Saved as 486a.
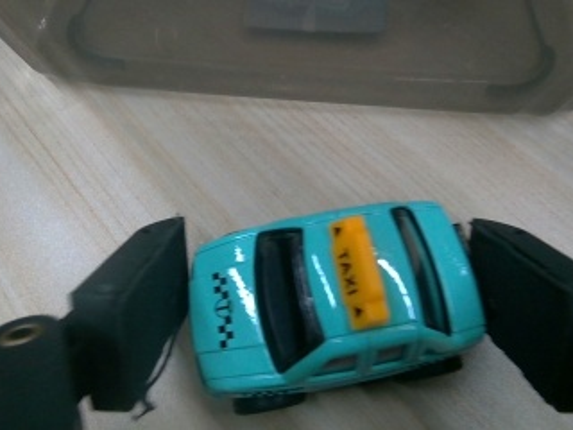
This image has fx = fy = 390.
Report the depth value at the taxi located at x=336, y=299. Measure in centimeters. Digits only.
7.2
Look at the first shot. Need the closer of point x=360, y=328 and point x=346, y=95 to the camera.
point x=360, y=328
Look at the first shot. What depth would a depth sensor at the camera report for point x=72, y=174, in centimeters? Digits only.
12.1
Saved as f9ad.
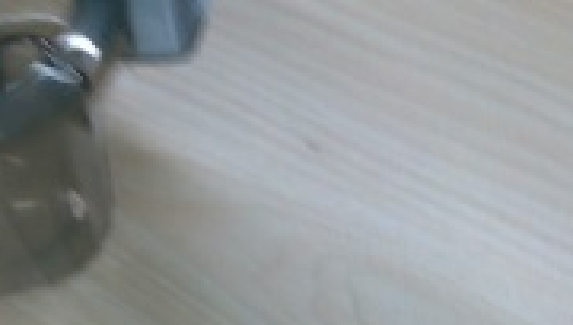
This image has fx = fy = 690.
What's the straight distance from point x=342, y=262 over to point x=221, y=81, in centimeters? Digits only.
9.1
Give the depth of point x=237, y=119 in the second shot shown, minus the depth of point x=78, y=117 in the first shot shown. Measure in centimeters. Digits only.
15.1
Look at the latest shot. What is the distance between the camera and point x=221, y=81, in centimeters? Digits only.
28.9
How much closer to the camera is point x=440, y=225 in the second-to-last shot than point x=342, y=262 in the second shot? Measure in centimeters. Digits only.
17.7
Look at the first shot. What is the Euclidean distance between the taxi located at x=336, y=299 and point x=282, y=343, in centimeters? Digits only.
1.7
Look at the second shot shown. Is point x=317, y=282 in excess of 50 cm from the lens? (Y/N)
N
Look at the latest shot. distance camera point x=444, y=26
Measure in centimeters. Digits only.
31.1
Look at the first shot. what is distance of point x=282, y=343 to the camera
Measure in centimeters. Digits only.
8.0
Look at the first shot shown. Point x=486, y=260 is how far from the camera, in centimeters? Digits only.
7.8
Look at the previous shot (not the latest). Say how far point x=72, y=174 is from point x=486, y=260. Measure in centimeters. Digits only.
11.7
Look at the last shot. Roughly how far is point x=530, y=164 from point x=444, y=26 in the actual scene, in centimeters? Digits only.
7.3
